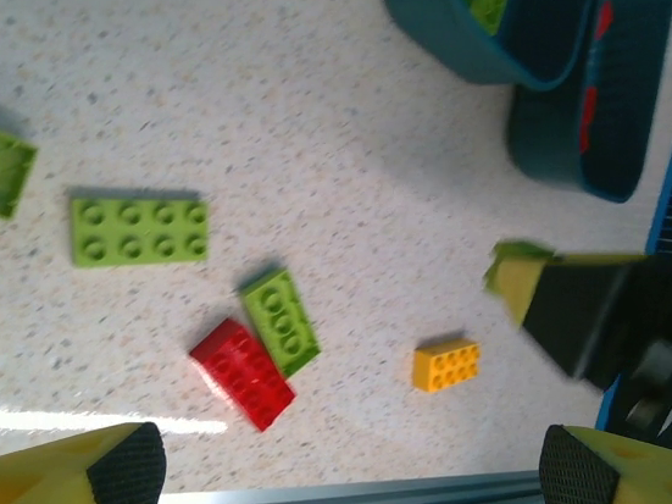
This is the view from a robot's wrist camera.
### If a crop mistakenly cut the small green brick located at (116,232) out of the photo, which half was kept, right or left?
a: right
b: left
a

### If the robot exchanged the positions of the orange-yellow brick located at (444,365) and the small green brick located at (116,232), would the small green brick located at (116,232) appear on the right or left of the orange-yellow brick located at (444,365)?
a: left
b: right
b

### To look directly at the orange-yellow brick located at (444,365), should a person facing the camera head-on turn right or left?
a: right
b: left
b

